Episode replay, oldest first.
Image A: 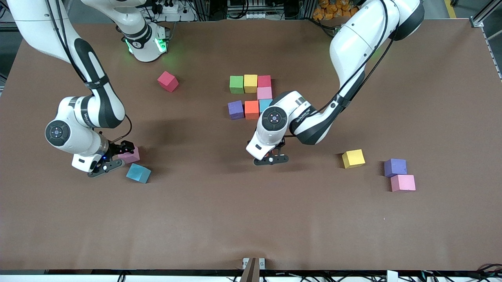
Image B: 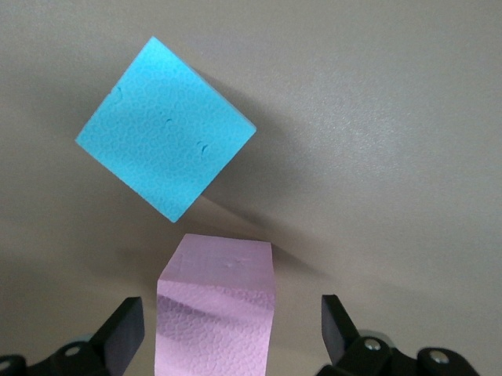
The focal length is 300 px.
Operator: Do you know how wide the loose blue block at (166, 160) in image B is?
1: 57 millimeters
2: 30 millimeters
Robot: 1
